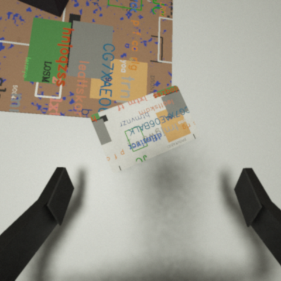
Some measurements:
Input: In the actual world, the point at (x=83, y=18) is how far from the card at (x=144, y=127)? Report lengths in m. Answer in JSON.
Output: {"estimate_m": 0.117}
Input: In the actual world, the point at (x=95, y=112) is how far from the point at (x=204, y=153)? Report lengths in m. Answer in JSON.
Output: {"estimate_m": 0.105}
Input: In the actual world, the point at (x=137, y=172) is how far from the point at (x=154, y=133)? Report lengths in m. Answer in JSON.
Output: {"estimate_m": 0.037}
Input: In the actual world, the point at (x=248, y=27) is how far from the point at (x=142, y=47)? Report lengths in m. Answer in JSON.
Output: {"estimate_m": 0.122}
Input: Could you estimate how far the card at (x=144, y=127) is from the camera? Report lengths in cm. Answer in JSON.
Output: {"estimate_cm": 18.1}
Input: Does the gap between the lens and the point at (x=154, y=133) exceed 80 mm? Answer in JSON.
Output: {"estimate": true}
